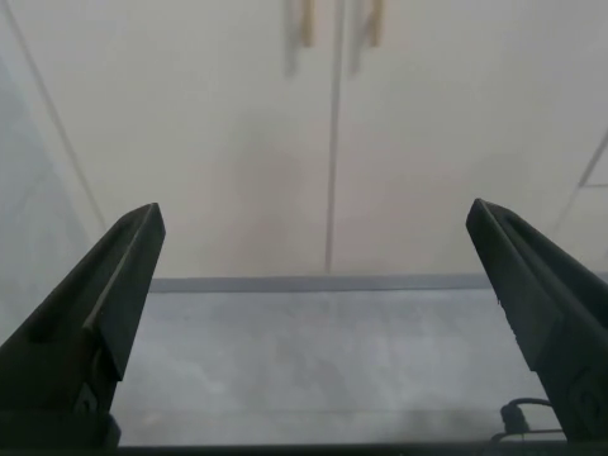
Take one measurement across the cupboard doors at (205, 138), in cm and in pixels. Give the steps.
Real span ≈ 38.7 cm
Opposite edges: (69, 138), (327, 138)
Apparent span = 327 − 69 = 258 px
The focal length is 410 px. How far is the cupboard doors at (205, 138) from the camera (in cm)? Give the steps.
Distance from the camera = focal length × real span / apparent span = 410 × 38.7 / 258 = 61.5 cm
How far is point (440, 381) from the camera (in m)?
0.776
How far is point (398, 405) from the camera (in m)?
0.744
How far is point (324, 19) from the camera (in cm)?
49.7
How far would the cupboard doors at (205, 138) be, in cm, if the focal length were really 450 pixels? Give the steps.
Distance from the camera = focal length × real span / apparent span = 450 × 38.7 / 258 = 67.5 cm
